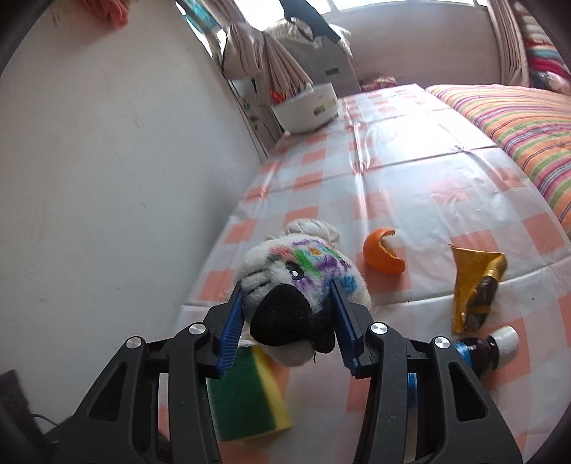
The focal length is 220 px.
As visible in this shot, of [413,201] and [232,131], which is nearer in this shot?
[413,201]

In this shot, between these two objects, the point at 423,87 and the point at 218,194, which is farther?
the point at 423,87

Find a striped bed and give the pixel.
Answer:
[517, 121]

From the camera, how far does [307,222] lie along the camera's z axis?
10.06 inches

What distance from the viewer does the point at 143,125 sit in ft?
1.40

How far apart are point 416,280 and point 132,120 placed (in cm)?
64.0

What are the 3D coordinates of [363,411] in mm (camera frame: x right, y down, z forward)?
(60, 139, 123)

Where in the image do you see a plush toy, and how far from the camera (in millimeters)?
(303, 282), 111 millimeters

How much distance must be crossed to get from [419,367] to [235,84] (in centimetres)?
115.1

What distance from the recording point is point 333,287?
0.11m

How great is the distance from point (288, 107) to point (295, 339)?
62.8cm

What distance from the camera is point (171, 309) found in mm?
436

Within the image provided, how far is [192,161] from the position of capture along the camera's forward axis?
58.1 cm

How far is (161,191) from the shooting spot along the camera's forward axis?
470 millimetres

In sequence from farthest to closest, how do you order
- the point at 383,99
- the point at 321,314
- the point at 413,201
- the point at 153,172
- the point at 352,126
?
1. the point at 383,99
2. the point at 352,126
3. the point at 153,172
4. the point at 413,201
5. the point at 321,314

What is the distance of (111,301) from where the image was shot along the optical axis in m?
0.31

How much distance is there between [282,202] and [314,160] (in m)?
0.15

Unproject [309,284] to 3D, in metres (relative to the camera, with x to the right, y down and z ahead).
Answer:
(0.011, 0.026, 0.112)

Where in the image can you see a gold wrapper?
(474, 282)

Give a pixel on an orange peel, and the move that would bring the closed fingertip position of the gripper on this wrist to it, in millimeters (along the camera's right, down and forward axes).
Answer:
(383, 252), offset (89, -20, 61)

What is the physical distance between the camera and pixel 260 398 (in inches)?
5.49
